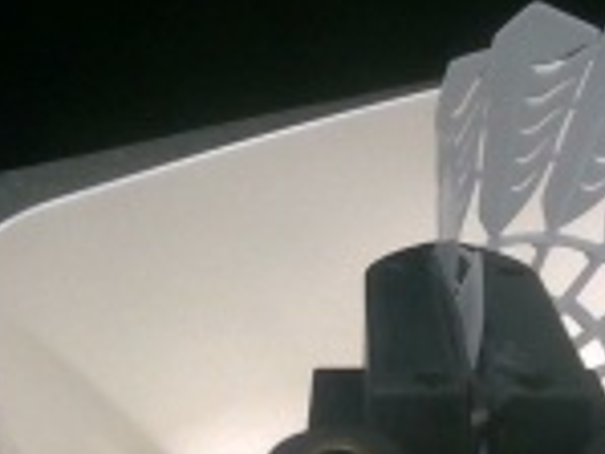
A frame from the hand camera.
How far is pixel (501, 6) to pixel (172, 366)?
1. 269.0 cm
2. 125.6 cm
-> 2. 125.6 cm
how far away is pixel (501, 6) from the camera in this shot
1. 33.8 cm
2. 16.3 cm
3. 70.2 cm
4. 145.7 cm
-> 4. 145.7 cm
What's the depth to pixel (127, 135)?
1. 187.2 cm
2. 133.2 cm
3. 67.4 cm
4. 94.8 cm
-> 2. 133.2 cm
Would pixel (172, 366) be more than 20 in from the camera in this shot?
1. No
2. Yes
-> 1. No
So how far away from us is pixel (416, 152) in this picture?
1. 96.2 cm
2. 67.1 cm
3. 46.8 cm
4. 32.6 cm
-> 4. 32.6 cm
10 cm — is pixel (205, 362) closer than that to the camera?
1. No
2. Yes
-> 1. No
